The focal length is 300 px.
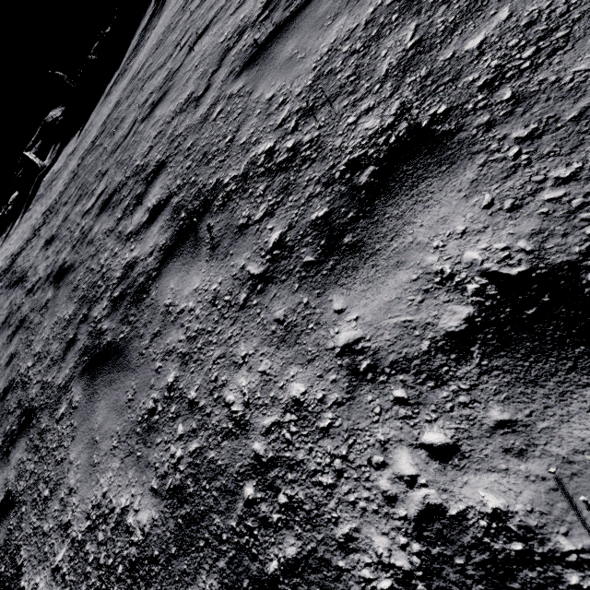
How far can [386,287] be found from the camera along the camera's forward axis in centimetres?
137

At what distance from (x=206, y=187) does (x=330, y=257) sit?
81.6 inches

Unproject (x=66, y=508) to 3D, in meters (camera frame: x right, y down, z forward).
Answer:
(-2.02, 1.89, 2.61)

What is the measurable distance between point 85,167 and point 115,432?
1234 cm

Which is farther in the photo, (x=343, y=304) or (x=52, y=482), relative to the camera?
(x=52, y=482)

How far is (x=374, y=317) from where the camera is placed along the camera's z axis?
1357mm

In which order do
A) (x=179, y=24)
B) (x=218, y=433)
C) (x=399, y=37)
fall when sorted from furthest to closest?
(x=179, y=24)
(x=399, y=37)
(x=218, y=433)

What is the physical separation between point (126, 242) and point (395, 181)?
3.94 m

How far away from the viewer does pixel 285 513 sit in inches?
51.0

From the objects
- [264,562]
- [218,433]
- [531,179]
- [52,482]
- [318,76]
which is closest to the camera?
[531,179]

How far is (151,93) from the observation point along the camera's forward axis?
7.36 metres

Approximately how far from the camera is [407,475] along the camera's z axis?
1055mm

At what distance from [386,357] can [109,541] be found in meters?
2.35

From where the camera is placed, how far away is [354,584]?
1040 mm

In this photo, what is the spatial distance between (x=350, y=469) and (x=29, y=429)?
502cm

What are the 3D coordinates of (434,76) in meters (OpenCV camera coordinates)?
(0.78, -1.23, 1.65)

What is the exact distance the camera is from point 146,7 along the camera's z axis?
31312 millimetres

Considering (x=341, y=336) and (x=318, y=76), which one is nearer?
(x=341, y=336)

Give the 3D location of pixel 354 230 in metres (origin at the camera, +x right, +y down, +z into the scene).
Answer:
(0.33, -0.36, 1.62)

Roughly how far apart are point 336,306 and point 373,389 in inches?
17.7

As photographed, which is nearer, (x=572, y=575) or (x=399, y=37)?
(x=572, y=575)

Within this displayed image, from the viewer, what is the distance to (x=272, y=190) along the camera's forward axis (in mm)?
2289

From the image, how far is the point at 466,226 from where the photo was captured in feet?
4.08
